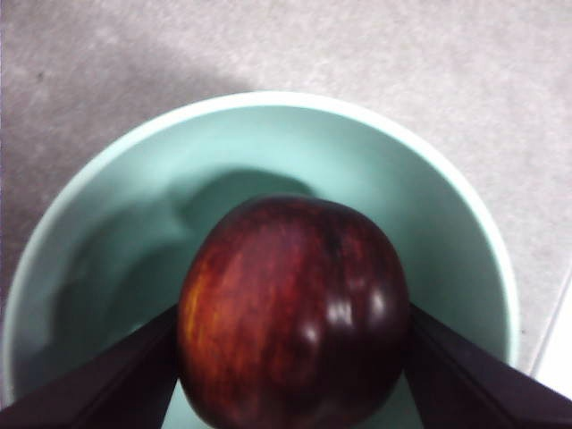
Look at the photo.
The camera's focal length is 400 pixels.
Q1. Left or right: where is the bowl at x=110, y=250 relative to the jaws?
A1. left

